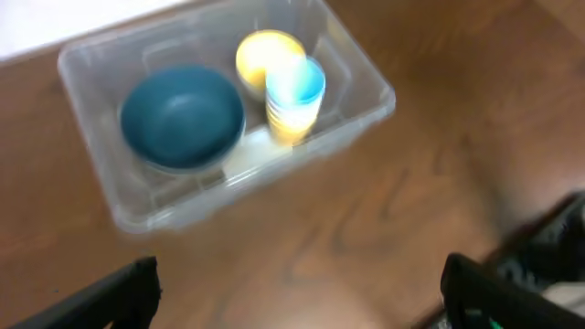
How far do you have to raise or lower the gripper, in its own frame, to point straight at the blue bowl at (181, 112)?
down: 6.1 cm
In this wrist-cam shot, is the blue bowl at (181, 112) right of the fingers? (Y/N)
N
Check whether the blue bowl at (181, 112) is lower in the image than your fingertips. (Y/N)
N
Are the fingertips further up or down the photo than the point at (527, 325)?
up
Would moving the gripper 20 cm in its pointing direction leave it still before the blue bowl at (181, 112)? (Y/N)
Y
